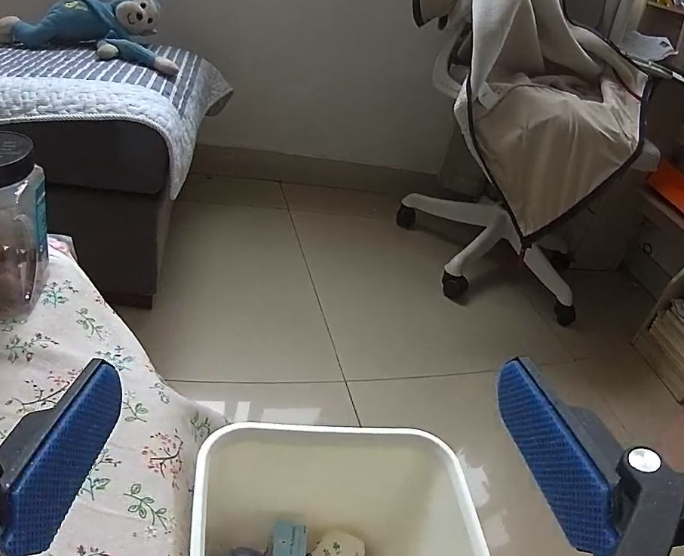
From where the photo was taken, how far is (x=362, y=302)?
3.259ft

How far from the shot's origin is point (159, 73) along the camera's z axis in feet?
2.33

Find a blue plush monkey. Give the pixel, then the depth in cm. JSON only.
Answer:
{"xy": [87, 22], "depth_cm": 73.3}

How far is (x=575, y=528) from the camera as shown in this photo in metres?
0.07

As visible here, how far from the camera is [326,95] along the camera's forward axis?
4.106ft

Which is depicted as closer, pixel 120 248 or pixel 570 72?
pixel 120 248

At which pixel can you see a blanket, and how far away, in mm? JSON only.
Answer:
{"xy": [524, 120], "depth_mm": 796}

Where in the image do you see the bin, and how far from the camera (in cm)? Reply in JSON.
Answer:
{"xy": [351, 448], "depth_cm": 39.5}

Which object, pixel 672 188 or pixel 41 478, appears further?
pixel 672 188

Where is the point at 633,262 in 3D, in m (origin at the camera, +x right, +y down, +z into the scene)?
(1.091, -0.032, 1.495)

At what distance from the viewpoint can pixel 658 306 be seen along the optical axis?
1055 mm

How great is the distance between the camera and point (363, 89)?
126.8 centimetres

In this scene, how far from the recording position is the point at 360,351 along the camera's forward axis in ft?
2.87

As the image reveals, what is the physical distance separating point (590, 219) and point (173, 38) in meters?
1.33

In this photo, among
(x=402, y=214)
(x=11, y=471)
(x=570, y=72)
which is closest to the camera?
(x=11, y=471)

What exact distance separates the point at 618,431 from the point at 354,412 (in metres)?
0.59

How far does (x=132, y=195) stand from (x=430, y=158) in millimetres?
1058

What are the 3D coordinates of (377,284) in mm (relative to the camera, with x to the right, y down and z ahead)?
(81, 14, 1065)

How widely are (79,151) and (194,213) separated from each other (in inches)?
21.05

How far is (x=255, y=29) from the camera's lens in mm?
1081
